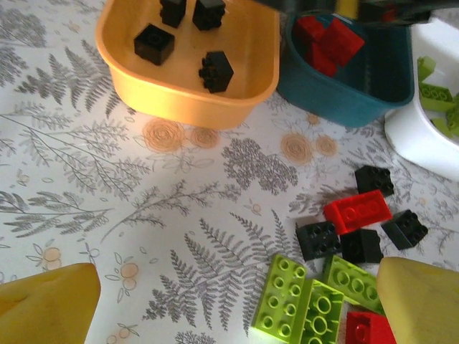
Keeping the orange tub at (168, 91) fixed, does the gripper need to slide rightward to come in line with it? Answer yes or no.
no
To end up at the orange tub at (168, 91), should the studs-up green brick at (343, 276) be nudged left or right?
left
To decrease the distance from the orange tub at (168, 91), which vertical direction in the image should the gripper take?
up
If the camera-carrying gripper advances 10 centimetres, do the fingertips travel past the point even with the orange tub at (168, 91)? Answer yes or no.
no
